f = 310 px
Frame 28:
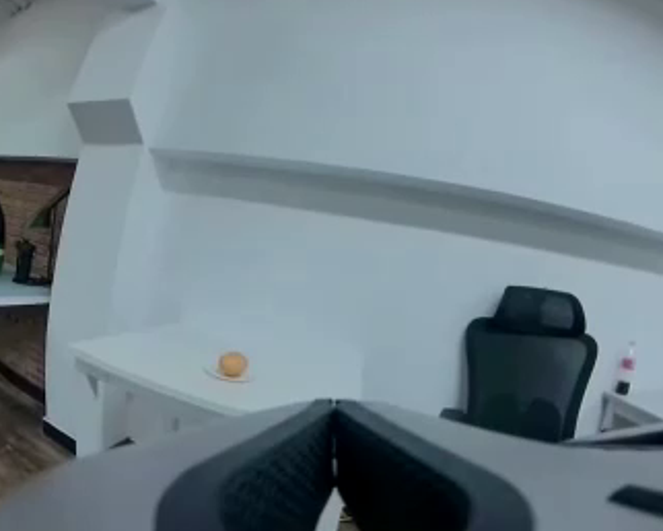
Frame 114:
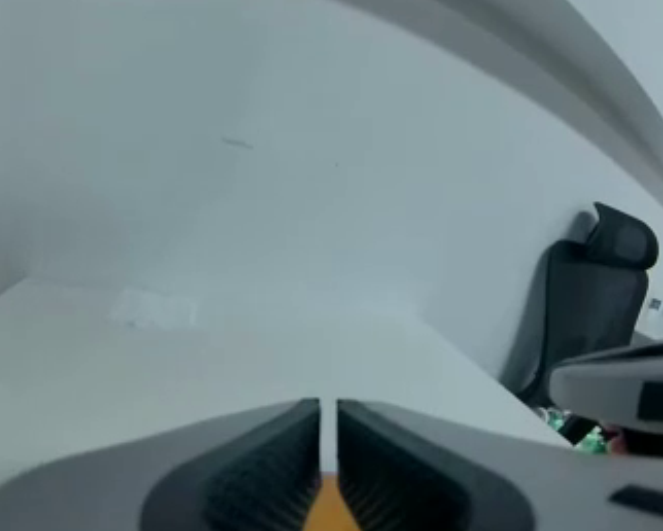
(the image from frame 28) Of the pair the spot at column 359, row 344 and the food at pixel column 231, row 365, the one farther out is the spot at column 359, row 344.
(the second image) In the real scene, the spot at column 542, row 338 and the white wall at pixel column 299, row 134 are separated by 996 millimetres, point to point.
